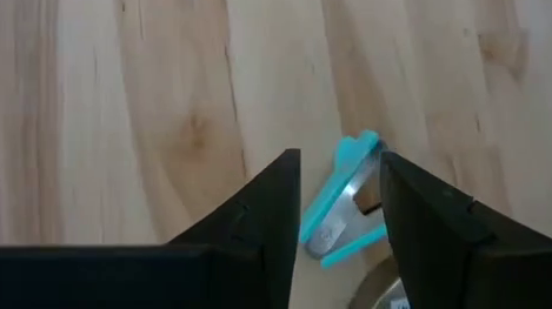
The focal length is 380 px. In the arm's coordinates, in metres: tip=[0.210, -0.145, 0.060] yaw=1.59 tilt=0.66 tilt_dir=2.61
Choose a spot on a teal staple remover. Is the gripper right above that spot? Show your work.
Teal staple remover: pixel (341, 206)
Where the gripper would land: (281, 171)
Offset right in the image ≈ 0.024 m
Offset up in the image ≈ -0.014 m
Image right, in the arm's axes = (cos(yaw), sin(yaw)) = (cos(1.59), sin(1.59)) = (-0.019, 1.000)
Image up, in the arm's axes = (-sin(yaw), cos(yaw)) = (-1.000, -0.019)
Move = offset right · image right + offset up · image up = 0.024 · (-0.019, 1.000) + (-0.014) · (-1.000, -0.019) = (0.014, 0.024) m
Goal = tip + move = (0.210, -0.145) + (0.014, 0.024) = (0.224, -0.121) m
Length of the move = √(0.014² + 0.024²) = 0.028 m
Lined up (within 0.02 m)? 0.028 ≥ 0.02, so no
